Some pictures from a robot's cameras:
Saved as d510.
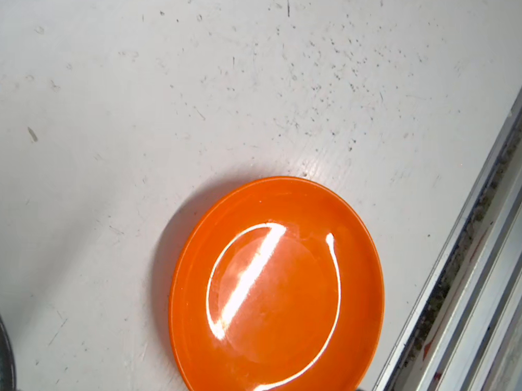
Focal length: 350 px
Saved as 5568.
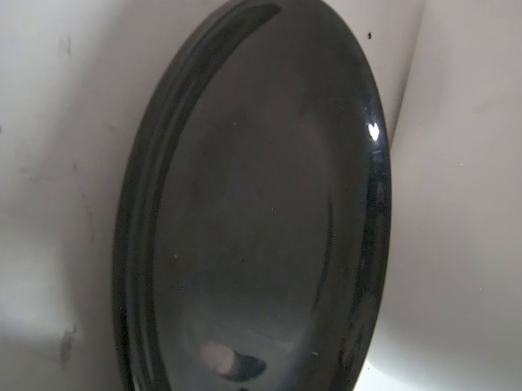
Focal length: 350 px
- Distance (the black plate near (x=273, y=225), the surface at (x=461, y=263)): 4 inches
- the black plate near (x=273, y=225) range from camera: 5 inches
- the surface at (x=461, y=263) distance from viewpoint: 7 inches
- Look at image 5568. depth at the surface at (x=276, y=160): 5 inches
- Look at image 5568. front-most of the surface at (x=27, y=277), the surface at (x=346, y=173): the surface at (x=27, y=277)
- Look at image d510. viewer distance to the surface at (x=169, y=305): 8 inches
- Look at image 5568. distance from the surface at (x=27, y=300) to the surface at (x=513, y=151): 8 inches
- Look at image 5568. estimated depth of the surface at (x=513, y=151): 7 inches
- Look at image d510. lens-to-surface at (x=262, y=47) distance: 10 inches
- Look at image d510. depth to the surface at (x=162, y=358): 8 inches
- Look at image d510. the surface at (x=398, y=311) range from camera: 12 inches
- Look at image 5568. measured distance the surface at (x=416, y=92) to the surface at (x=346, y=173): 4 inches
